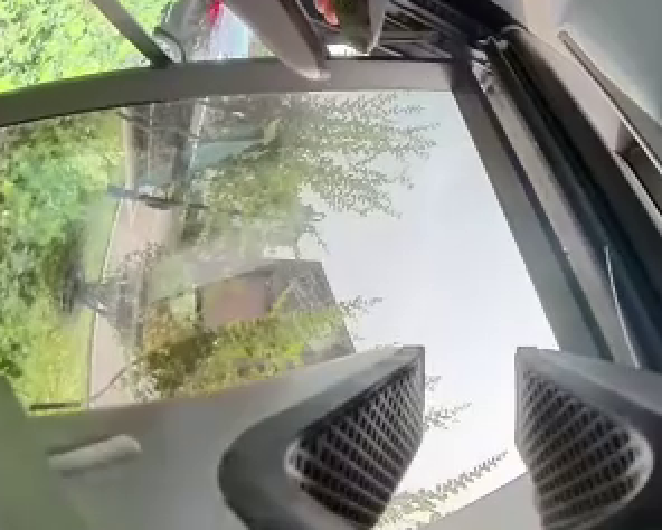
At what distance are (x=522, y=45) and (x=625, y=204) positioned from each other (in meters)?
0.283

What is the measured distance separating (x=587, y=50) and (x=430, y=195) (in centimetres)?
43.4

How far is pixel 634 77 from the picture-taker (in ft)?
1.425

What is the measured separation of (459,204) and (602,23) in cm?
43.4

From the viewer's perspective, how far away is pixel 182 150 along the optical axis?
0.413m

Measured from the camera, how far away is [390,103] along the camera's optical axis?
17.17 inches

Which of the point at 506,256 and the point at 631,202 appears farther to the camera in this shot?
the point at 506,256

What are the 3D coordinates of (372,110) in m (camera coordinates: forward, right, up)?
(0.432, 0.047, 0.207)

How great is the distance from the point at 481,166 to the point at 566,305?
0.654 feet

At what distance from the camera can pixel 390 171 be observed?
0.392 meters

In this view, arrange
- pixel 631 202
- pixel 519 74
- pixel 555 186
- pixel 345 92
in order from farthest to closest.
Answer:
pixel 345 92 → pixel 519 74 → pixel 555 186 → pixel 631 202

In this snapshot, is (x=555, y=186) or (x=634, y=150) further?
(x=634, y=150)

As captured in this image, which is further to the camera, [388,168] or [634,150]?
[634,150]

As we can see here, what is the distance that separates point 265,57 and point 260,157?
0.149 meters

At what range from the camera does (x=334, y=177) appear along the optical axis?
0.392m

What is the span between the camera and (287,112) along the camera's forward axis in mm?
433

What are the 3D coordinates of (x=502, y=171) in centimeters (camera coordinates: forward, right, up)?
(35.2, 19.7, 10.7)

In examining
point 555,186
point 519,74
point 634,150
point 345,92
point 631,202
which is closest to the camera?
point 631,202

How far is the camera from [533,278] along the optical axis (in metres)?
0.314

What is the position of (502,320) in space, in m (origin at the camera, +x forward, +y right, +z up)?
(0.307, 0.161, -0.061)

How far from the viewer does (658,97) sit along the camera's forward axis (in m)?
0.480

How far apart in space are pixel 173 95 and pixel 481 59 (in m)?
0.437

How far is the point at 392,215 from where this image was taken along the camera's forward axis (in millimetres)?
368
